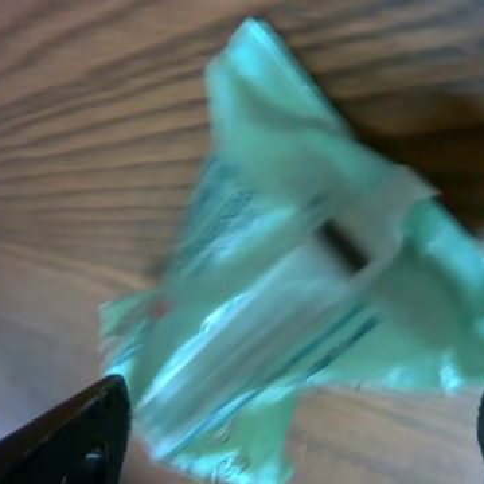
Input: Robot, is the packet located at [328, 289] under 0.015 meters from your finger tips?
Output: no
